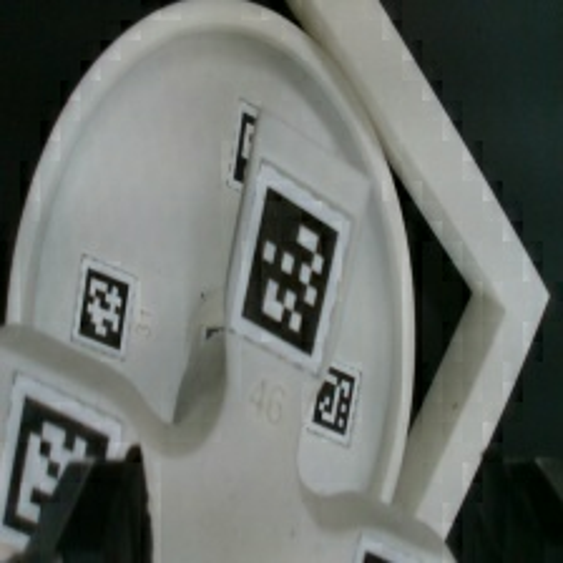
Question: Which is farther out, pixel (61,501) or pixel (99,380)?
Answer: Pixel (99,380) is the farther one.

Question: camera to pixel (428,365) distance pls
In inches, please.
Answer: 9.3 inches from the camera.

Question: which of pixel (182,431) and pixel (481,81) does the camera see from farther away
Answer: Pixel (481,81) is more distant.

